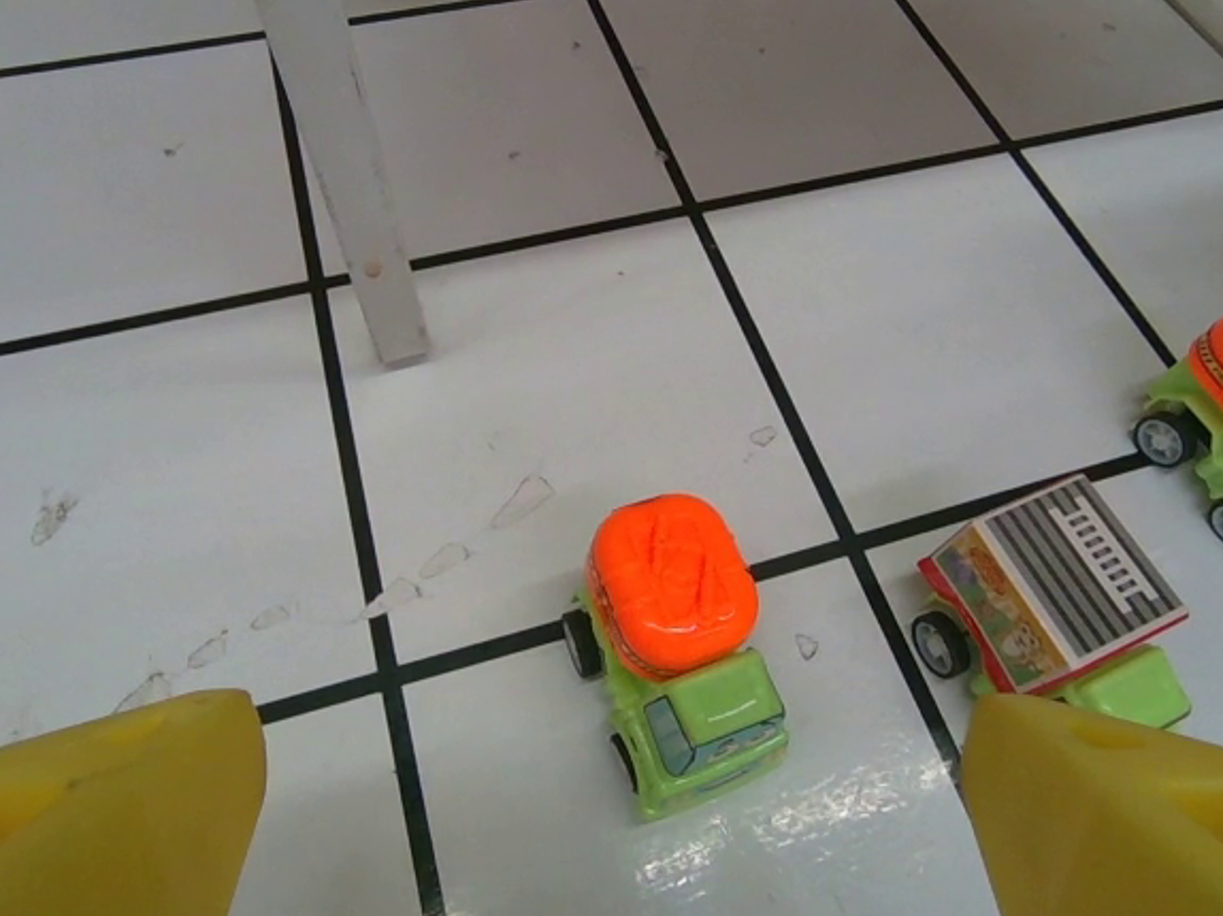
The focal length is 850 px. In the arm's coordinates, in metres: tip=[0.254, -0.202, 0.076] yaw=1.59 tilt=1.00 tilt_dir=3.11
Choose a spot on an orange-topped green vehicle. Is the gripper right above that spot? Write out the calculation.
Orange-topped green vehicle: at (659, 623)
Spot straight below the gripper: (582, 807)
Error right in the image ≈ 0.010 m
Error up in the image ≈ 0.025 m
Image right, in the arm's axes = (cos(yaw), sin(yaw)) = (cos(1.59), sin(1.59)) = (-0.019, 1.000)
Image up, in the arm's axes = (-sin(yaw), cos(yaw)) = (-1.000, -0.019)
Move = error right × image right + error up × image up = 0.010 × (-0.019, 1.000) + 0.025 × (-1.000, -0.019) = (-0.025, 0.010) m
New position = tip + move = (0.254, -0.202) + (-0.025, 0.010) = (0.229, -0.192) m
Length of the move = √((-0.025)² + 0.010²) = 0.027 m
Lined up (within 0.02 m)? 0.027 ≥ 0.02, so no
